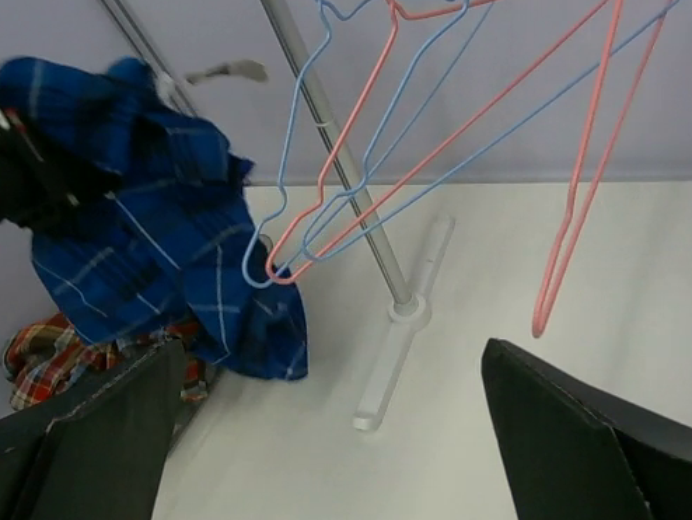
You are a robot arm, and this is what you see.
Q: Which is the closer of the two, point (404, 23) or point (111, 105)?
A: Point (111, 105)
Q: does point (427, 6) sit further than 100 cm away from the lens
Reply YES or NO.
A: NO
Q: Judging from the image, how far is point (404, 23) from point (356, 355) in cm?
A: Approx. 47.4 cm
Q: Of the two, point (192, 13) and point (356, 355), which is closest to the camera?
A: Point (356, 355)
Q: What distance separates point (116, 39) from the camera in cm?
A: Approx. 97.5 cm
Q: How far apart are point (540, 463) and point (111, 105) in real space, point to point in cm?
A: Approx. 48.4 cm
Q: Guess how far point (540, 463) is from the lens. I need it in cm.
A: Approx. 10.7 cm
